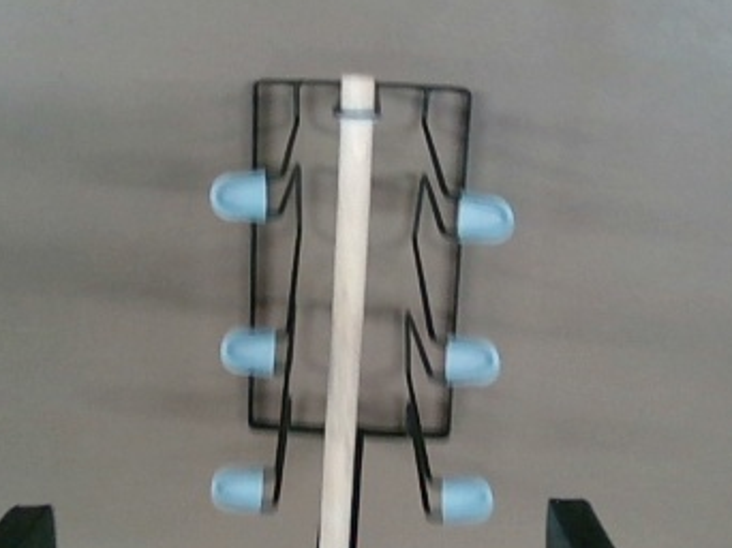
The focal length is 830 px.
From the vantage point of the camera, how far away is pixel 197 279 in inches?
20.99

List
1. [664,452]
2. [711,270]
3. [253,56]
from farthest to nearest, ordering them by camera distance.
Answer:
1. [664,452]
2. [711,270]
3. [253,56]

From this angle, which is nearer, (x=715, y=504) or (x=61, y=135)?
(x=61, y=135)

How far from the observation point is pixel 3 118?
19.89 inches

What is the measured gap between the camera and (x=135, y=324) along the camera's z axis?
54.3 centimetres

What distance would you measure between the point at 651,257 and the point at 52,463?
1.376 feet

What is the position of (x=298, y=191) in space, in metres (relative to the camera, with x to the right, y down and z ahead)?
(-0.042, -0.052, 0.514)

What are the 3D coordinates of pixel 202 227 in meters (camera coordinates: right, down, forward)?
(-0.103, -0.030, 0.523)

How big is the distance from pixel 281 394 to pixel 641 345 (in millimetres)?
235

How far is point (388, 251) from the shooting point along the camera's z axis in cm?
52.5

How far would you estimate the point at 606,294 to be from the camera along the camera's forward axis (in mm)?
530

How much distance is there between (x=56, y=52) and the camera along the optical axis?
1.616ft

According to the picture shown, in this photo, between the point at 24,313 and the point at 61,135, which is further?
the point at 24,313

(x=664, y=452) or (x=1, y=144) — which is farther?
(x=664, y=452)

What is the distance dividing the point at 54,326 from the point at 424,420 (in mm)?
251

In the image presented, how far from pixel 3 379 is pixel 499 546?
35.3 cm

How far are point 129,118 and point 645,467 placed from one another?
404 millimetres

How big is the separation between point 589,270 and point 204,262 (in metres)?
0.244

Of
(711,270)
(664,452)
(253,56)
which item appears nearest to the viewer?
(253,56)

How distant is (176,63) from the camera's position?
0.493 metres

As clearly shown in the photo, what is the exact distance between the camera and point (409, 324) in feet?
1.765

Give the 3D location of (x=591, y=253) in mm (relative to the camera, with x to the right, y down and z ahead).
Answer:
(142, -13, 523)

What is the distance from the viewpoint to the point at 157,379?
0.553 m
